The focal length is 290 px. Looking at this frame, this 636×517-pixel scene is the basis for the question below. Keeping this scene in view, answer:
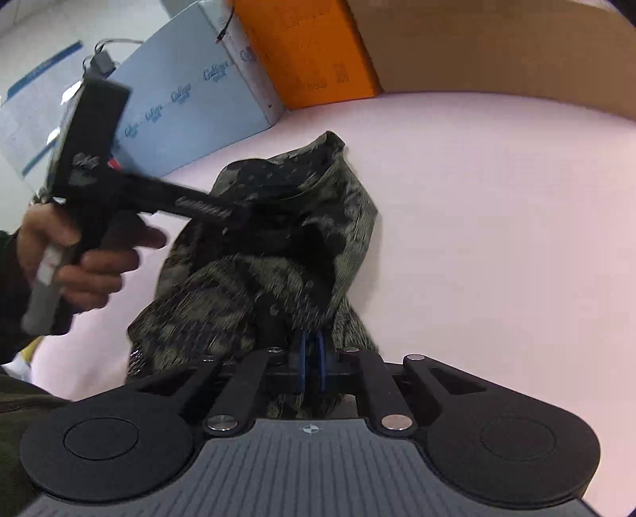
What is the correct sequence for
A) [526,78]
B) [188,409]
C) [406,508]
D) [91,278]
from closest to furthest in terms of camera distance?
[406,508] → [188,409] → [91,278] → [526,78]

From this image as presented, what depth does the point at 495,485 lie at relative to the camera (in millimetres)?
32

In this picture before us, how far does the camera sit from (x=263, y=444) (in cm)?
4.9

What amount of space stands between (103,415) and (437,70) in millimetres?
431

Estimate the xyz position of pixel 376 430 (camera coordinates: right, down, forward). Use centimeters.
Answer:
(1.4, 3.5, 5.3)

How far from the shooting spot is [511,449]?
0.039 metres

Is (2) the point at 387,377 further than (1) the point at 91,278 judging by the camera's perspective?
No

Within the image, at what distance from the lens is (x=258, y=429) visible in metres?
0.054

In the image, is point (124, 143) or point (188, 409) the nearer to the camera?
point (188, 409)

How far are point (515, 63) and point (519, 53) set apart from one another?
0.052 ft

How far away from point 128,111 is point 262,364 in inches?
25.22

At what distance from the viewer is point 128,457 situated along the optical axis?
1.53 inches

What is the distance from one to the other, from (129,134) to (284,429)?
0.692 m

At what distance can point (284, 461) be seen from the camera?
45 millimetres

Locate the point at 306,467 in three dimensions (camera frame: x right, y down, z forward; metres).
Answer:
(-0.001, 0.036, 0.043)

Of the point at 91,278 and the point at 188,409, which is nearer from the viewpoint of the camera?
the point at 188,409

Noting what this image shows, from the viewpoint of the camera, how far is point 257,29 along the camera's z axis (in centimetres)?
35.5

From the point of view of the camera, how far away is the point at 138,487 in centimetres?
3.3

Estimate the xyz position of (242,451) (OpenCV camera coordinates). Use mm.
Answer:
(-13, 35, 46)

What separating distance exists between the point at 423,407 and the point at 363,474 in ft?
0.103

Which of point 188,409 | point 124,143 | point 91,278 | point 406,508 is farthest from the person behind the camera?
point 124,143

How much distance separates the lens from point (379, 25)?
11.29 inches

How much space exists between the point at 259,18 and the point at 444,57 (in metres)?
0.285
